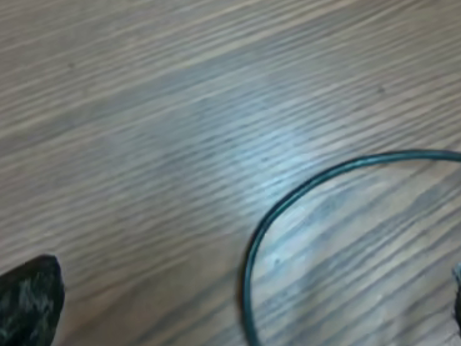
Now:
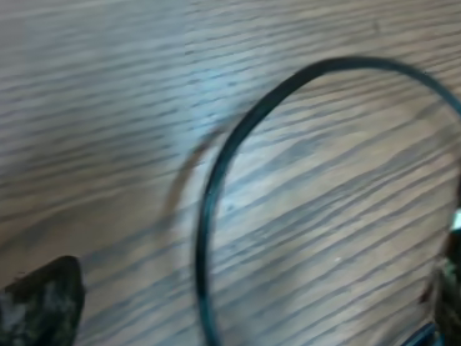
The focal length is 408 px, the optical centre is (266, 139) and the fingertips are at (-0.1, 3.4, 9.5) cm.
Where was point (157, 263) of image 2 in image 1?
[225, 312]
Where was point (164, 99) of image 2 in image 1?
[214, 179]
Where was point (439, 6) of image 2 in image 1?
[437, 61]
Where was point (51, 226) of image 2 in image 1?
[141, 291]
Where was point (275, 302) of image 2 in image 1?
[328, 340]
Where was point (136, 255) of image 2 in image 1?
[209, 306]
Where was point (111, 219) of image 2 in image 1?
[185, 280]
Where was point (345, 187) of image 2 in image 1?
[375, 232]
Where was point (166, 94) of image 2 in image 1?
[215, 175]
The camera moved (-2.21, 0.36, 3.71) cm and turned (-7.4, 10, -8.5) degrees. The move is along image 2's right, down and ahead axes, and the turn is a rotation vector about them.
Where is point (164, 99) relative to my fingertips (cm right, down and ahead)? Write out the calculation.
Match in image 1: (214, 179)
Lens distortion: small
Without the rotation = (214, 179) rotated by (7.4, -10, 8.5) degrees = (138, 113)
Shift in x = 138 - 164 = -26 px
Pixels from centre = 138 - 266 = -128 px
Depth = (focal length × move right - pixels from centre × move ahead) / shift = (408 × (-2.21) - (-128) × 3.71) / (-26) = (-901.68 - (-474.88)) / (-26) = -426.8 / (-26) = 16.4 cm
Right of the camera = (x - centre x) × depth / focal length = (164 - 266) × 16.4 / 408 = -4.1 cm
Down from the camera = (y - centre y) × depth / focal length = (99 - 139) × 16.4 / 408 = -1.6 cm
Offset = (right, down, depth) - fingertips = (-4.1, -1.6, 16.4) - (-0.1, 3.4, 9.5) = (-4.0, -5.0, 6.9) cm
Would closing now pinch that exact spot? no
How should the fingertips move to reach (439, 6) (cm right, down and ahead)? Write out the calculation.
Match in image 1: (437, 61)
Lens distortion: small
Without the rotation = (437, 61) rotated by (7.4, -10, 8.5) degrees = (375, 32)
Shift in x = 375 - 439 = -64 px
Pixels from centre = 375 - 266 = 109 px
Depth = (focal length × move right - pixels from centre × move ahead) / shift = (408 × (-2.21) - 109 × 3.71) / (-64) = (-901.68 - 404.39) / (-64) = -1306.07 / (-64) = 20.4 cm
Right of the camera = (x - centre x) × depth / focal length = (439 - 266) × 20.4 / 408 = 8.7 cm
Down from the camera = (y - centre y) × depth / focal length = (6 - 139) × 20.4 / 408 = -6.6 cm
Offset = (right, down, depth) - fingertips = (8.7, -6.6, 20.4) - (-0.1, 3.4, 9.5) = (8.8, -10.0, 10.9) cm
Would closing now pinch that exact spot? no
